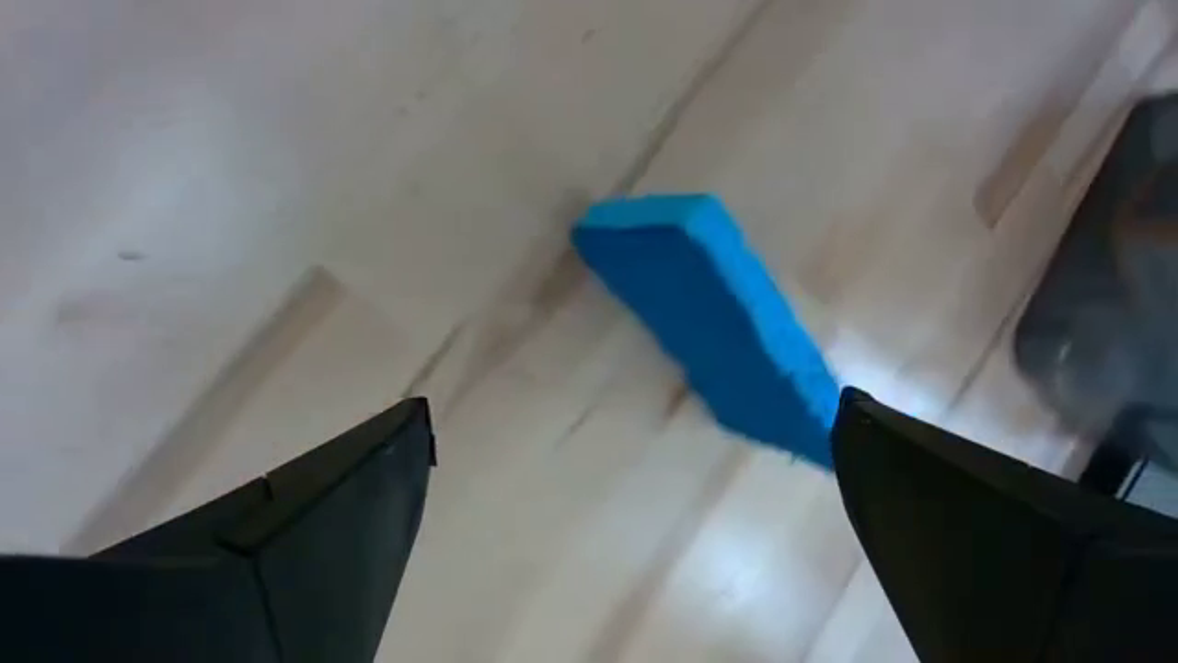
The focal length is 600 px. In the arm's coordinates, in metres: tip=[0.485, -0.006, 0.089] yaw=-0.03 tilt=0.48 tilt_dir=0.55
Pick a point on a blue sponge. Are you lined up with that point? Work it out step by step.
Blue sponge: pixel (659, 242)
Going straight down, the gripper lands at: (501, 356)
Error right in the picture ≈ 0.030 m
Error up in the picture ≈ 0.036 m
Picture right, in the arm's axes = (cos(yaw), sin(yaw)) = (cos(-0.03), sin(-0.03)) = (1.000, -0.030)
Picture up, in the arm's axes = (-sin(yaw), cos(yaw)) = (0.030, 1.000)
Move = error right × picture right + error up × picture up = 0.030 × (1.000, -0.030) + 0.036 × (0.030, 1.000) = (0.031, 0.035) m
Goal = tip + move = (0.485, -0.006) + (0.031, 0.035) = (0.516, 0.029) m
Distance to move = √(0.031² + 0.035²) = 0.047 m
Lined up (within 0.02 m)? 0.047 ≥ 0.02, so no
